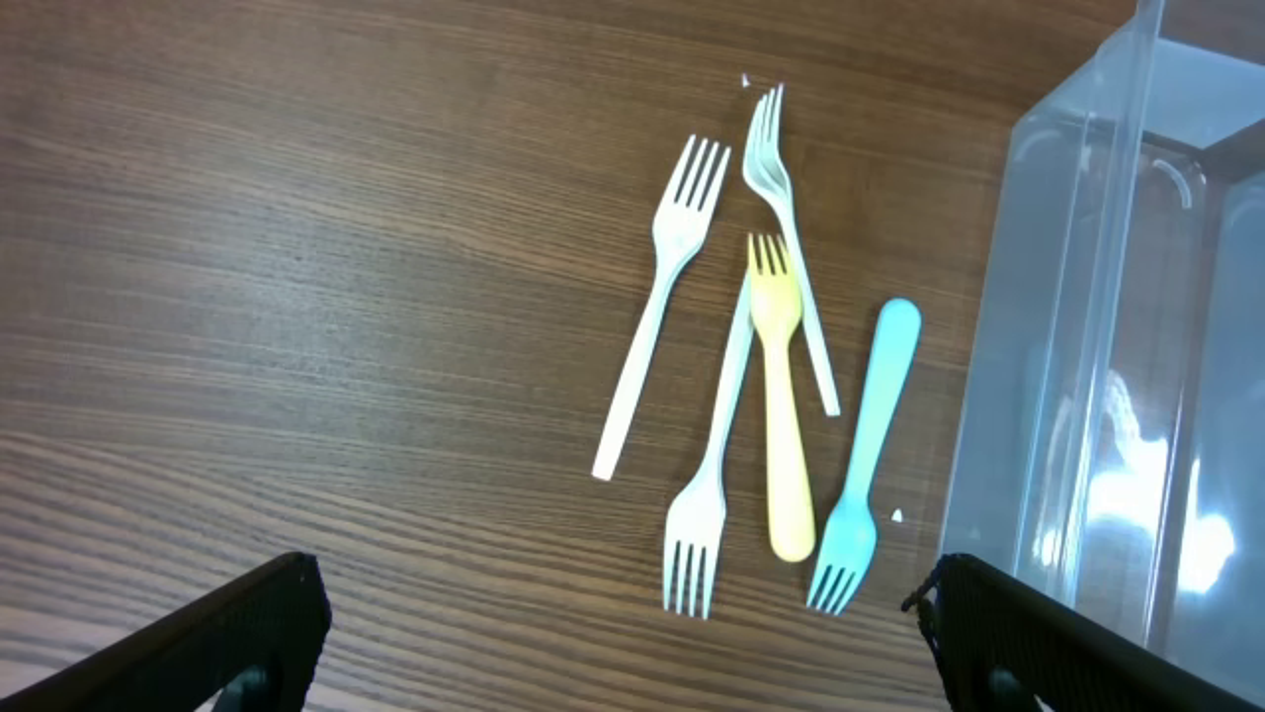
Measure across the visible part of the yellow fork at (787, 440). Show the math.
Real size ≈ 15.6 cm
Edges: (770, 236), (797, 559)
Size in pixels = √((797 − 770)² + (559 − 236)²) = 324 px
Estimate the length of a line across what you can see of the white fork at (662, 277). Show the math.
Real size ≈ 17.5 cm
Edges: (597, 475), (708, 141)
Size in pixels = √((708 − 597)² + (475 − 141)²) = 352 px
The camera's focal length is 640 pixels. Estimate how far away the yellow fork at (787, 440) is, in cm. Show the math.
Depth = focal length × real size / size in pixels = 640 × 15.6 / 324 = 30.8 cm
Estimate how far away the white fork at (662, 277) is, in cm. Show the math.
Depth = focal length × real size / size in pixels = 640 × 17.5 / 352 = 31.8 cm
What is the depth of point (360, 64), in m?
0.318
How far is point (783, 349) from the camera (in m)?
0.311
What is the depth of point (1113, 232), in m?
0.246
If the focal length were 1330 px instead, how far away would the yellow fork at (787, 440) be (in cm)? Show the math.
Depth = focal length × real size / size in pixels = 1330 × 15.6 / 324 = 64.0 cm
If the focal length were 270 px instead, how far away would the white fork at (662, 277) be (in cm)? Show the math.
Depth = focal length × real size / size in pixels = 270 × 17.5 / 352 = 13.4 cm
